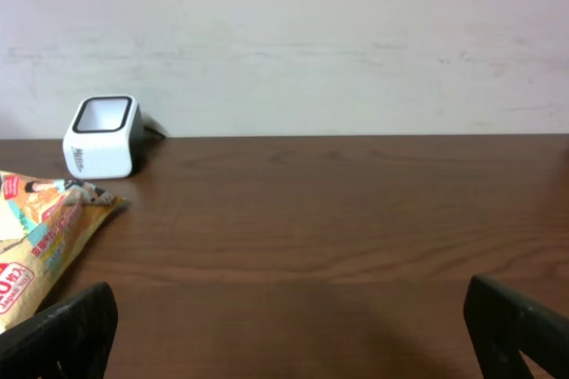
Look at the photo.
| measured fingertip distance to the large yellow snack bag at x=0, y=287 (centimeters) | 27.0 |
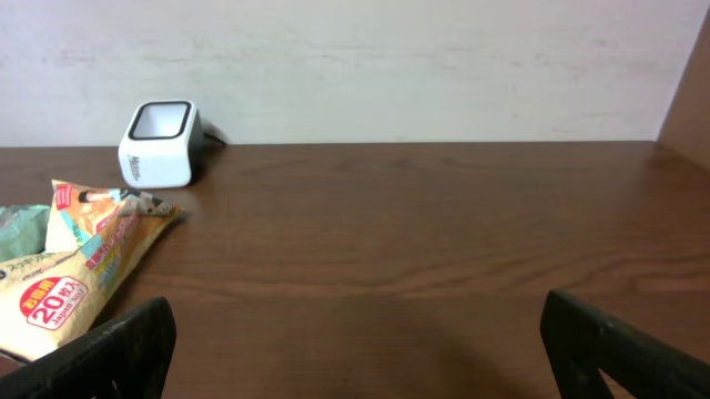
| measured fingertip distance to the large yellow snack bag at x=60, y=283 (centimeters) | 27.5 |
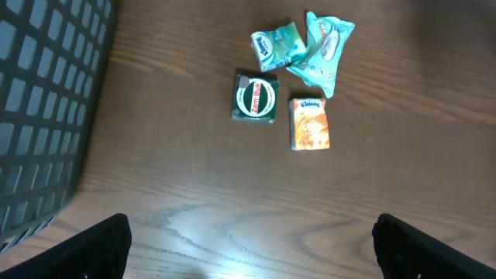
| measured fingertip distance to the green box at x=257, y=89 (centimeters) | 28.7 |
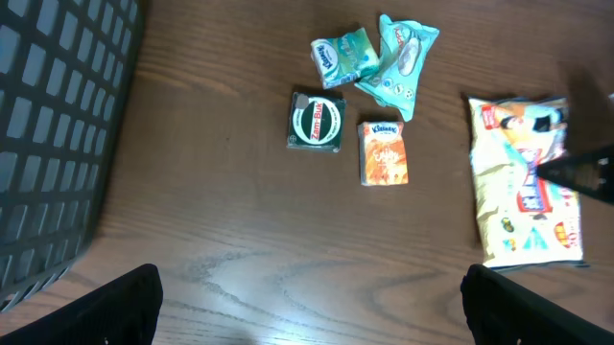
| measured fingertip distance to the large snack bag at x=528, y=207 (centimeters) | 39.2 |
